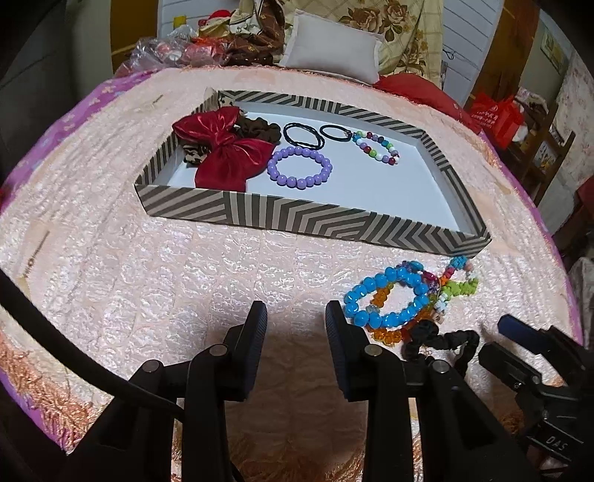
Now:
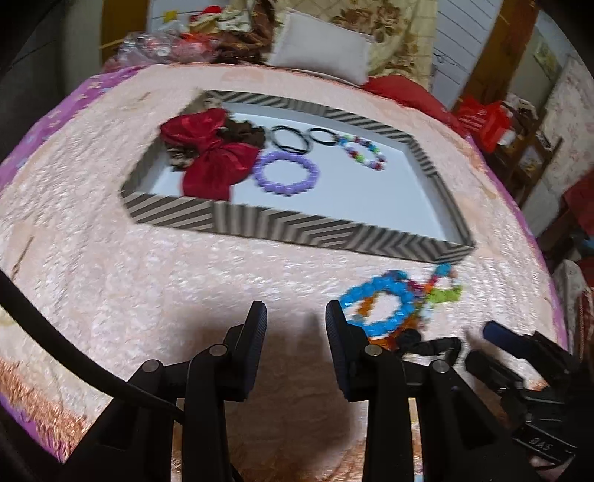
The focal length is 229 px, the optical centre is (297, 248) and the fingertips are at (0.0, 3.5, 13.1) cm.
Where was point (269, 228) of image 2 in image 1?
[282, 218]
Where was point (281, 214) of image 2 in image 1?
[294, 203]
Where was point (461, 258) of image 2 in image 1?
[477, 251]
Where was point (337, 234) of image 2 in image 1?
[350, 224]
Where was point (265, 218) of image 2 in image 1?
[278, 208]
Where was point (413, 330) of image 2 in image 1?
[428, 322]
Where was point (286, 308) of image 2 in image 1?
[298, 298]
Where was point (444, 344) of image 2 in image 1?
[459, 338]
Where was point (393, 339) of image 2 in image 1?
[406, 331]
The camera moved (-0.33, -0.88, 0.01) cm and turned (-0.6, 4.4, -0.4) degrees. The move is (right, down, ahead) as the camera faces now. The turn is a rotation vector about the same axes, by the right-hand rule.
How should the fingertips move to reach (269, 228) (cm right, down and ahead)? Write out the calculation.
Match in image 1: (282, 218)
Lens distortion: small
With the camera's turn undone = (282, 218) rotated by (0.6, -4.4, 0.4) degrees = (264, 215)
Shift in y = 215 - 228 = -13 px
Pixels from centre = 215 - 248 = -33 px
Depth = (focal length * move down - pixels from centre * move ahead) / shift = (229 * (-0.88) - (-33) * 0.01) / (-13) = (-201.52 - (-0.33)) / (-13) = -201.19 / (-13) = 15.5 cm
Right of the camera = (x - centre x) * depth / focal length = (269 - 297) * 15.5 / 229 = -1.9 cm
Down from the camera = (y - centre y) * depth / focal length = (228 - 248) * 15.5 / 229 = -1.4 cm
Offset = (right, down, depth) - fingertips = (-1.9, -1.4, 15.5) - (0.0, 3.5, 13.1) = (-1.9, -4.9, 2.4) cm
Would closing now pinch that exact spot? no
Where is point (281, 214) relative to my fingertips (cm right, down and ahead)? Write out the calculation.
Match in image 1: (294, 203)
Lens distortion: small
With the camera's turn undone = (294, 203) rotated by (0.6, -4.4, 0.4) degrees = (277, 200)
Shift in y = 200 - 214 = -14 px
Pixels from centre = 200 - 248 = -48 px
Depth = (focal length * move down - pixels from centre * move ahead) / shift = (229 * (-0.88) - (-48) * 0.01) / (-14) = (-201.52 - (-0.48)) / (-14) = -201.04 / (-14) = 14.4 cm
Right of the camera = (x - centre x) * depth / focal length = (281 - 297) * 14.4 / 229 = -1.0 cm
Down from the camera = (y - centre y) * depth / focal length = (214 - 248) * 14.4 / 229 = -2.1 cm
Offset = (right, down, depth) - fingertips = (-1.0, -2.1, 14.4) - (0.0, 3.5, 13.1) = (-1.0, -5.6, 1.3) cm
Would closing now pinch that exact spot? no
